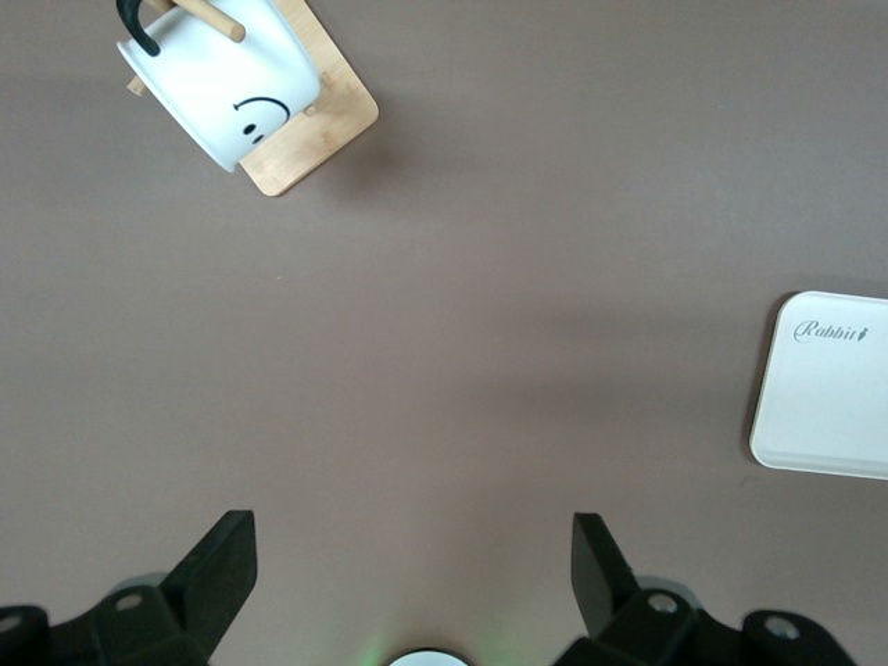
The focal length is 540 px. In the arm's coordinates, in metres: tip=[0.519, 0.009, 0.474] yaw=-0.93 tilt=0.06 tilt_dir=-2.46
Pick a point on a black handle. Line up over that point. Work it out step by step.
Black handle: pixel (153, 49)
Where the gripper would land: (439, 331)
Error right in the picture ≈ -0.154 m
Error up in the picture ≈ 0.206 m
Picture right, in the arm's axes = (cos(yaw), sin(yaw)) = (cos(-0.93), sin(-0.93)) = (0.598, -0.802)
Picture up, in the arm's axes = (-sin(yaw), cos(yaw)) = (0.802, 0.598)
Move = error right × picture right + error up × picture up = -0.154 × (0.598, -0.802) + 0.206 × (0.802, 0.598) = (0.073, 0.247) m
New position = tip + move = (0.519, 0.009) + (0.073, 0.247) = (0.592, 0.256) m
Length of the move = √(0.073² + 0.247²) = 0.258 m
Lined up to begin with (within 0.02 m)? 0.258 ≥ 0.02, so no
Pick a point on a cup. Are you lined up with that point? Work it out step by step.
Cup: pixel (232, 93)
Where the gripper would land: (439, 331)
Error right in the picture ≈ -0.116 m
Error up in the picture ≈ 0.185 m
Picture right, in the arm's axes = (cos(yaw), sin(yaw)) = (cos(-0.93), sin(-0.93)) = (0.598, -0.802)
Picture up, in the arm's axes = (-sin(yaw), cos(yaw)) = (0.802, 0.598)
Move = error right × picture right + error up × picture up = -0.116 × (0.598, -0.802) + 0.185 × (0.802, 0.598) = (0.079, 0.204) m
New position = tip + move = (0.519, 0.009) + (0.079, 0.204) = (0.598, 0.213) m
Length of the move = √(0.079² + 0.204²) = 0.219 m
Lined up (within 0.02 m)? 0.219 ≥ 0.02, so no
